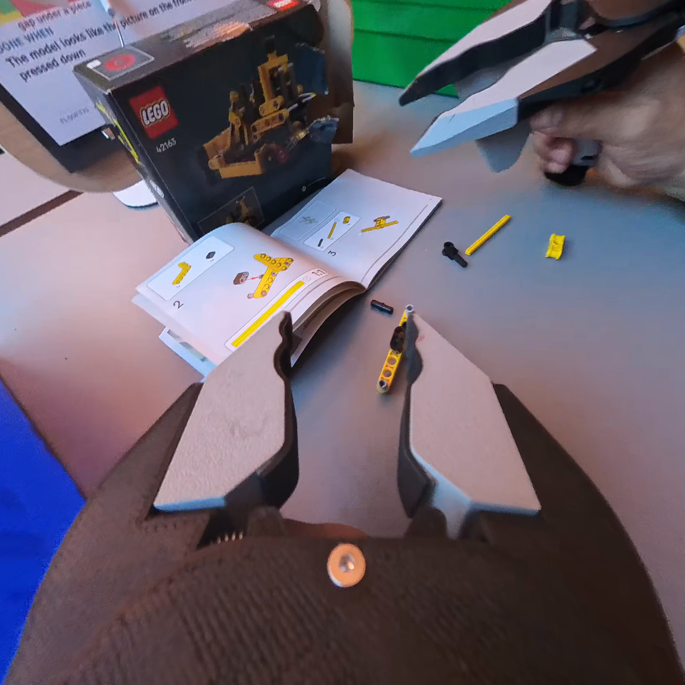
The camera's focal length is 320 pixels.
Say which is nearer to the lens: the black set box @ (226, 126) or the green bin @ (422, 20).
the black set box
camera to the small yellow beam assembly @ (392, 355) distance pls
18.9 centimetres
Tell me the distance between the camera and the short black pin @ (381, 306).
21.9 centimetres
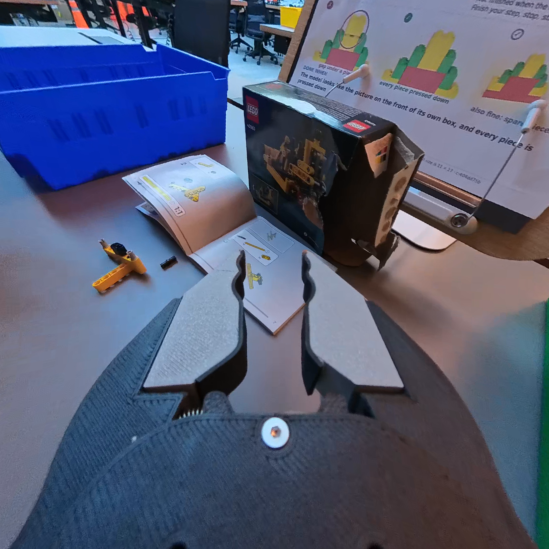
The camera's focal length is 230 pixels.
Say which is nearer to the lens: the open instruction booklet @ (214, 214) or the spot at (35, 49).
the open instruction booklet @ (214, 214)
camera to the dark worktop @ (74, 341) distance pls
17.6 centimetres
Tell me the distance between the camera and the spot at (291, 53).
27.4 centimetres
